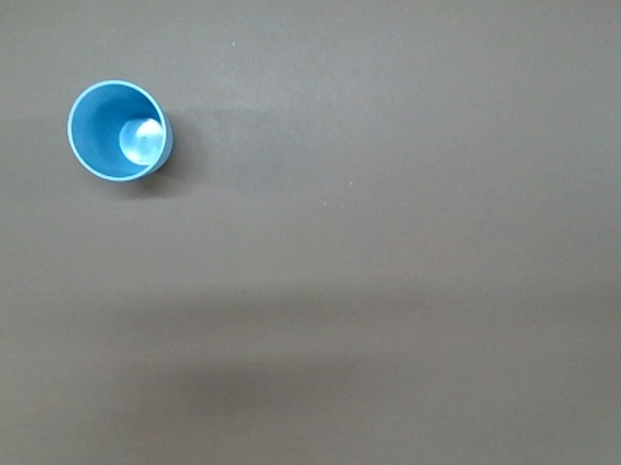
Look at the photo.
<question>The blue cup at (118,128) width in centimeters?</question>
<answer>9.1 centimetres</answer>
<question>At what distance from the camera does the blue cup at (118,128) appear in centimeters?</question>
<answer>52.4 centimetres</answer>
